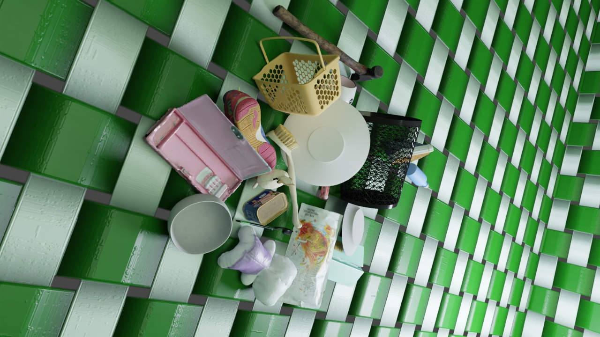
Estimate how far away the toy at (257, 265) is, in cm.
105.1
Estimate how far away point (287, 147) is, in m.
1.041
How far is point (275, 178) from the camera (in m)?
0.983
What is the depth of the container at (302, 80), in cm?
97.8
